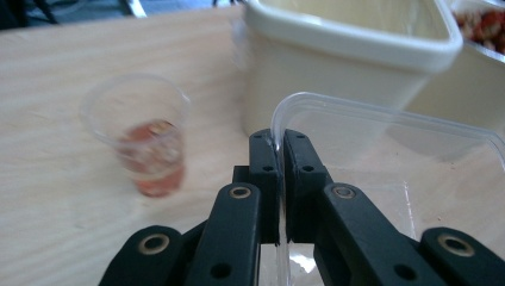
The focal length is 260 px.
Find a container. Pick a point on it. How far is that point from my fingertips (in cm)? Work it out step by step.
Where the fingertips would meet: at (274, 160), depth ≈ 11.4 cm
Container: at (363, 49), depth ≈ 17.2 cm
Forward = object depth - fingertip depth = 17.2 - 11.4 = 5.8 cm
Right of the fingertips ≈ 6.5 cm
Down from the fingertips ≈ -7.0 cm
Distance = √(forward² + right² + down²) = √(5.8² + 6.5² + (-7.0)²) = 11.2 cm
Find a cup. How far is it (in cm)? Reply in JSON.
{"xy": [136, 106], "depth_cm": 30.6}
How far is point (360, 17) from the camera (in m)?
0.29
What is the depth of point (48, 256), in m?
0.20
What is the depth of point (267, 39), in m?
0.19
